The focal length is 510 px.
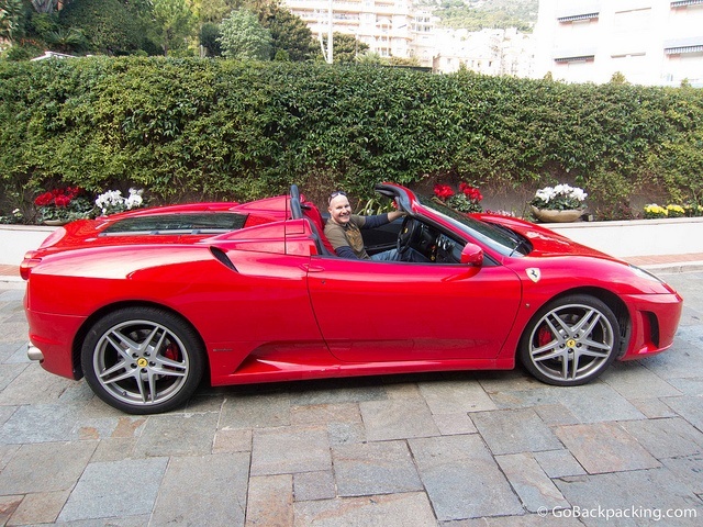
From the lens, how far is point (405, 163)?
22.5ft

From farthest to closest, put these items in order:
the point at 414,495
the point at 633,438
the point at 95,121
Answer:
1. the point at 95,121
2. the point at 633,438
3. the point at 414,495

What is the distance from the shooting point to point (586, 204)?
7.42 meters

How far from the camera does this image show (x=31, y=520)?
2.18 meters

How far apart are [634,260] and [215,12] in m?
63.7

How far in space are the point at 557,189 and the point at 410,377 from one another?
4657mm

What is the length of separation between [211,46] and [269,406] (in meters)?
57.2

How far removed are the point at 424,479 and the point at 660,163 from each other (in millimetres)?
6844

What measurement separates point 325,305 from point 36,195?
5.88 m

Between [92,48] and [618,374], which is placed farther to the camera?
[92,48]

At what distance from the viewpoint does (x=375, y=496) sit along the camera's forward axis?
232 centimetres

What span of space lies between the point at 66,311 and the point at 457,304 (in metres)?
2.21

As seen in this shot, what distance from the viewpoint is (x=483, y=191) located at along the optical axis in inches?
294

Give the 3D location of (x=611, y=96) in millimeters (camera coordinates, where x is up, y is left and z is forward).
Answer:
(2328, -3610, 7113)

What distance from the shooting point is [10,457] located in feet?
8.63

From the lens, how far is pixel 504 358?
3.20 metres

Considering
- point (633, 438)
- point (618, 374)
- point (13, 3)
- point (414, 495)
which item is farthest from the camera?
point (13, 3)

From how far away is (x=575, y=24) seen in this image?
4588cm

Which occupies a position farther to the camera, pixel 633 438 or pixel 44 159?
pixel 44 159

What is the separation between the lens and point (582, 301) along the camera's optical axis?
319cm

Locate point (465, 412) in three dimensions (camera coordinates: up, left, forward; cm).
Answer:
(-88, -67, 303)

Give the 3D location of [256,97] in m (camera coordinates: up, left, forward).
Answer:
(2.05, 1.17, 6.32)
